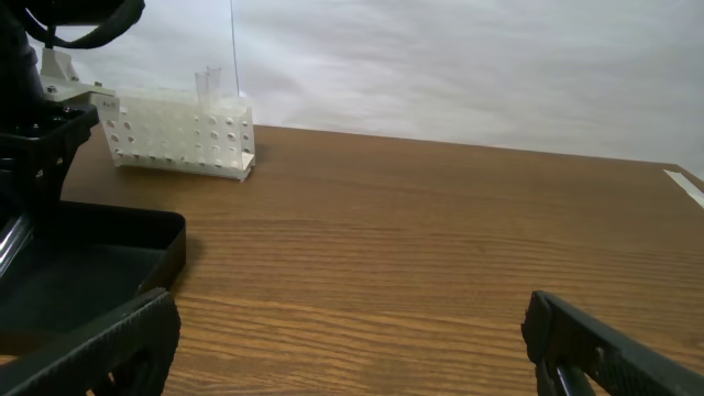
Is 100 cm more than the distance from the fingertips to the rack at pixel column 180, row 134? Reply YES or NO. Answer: YES
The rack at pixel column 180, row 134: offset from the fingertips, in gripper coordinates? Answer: left by 21.5 cm; down by 6.3 cm; forward by 35.0 cm
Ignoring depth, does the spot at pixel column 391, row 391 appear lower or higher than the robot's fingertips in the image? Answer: lower
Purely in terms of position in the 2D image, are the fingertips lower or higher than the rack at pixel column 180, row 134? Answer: lower
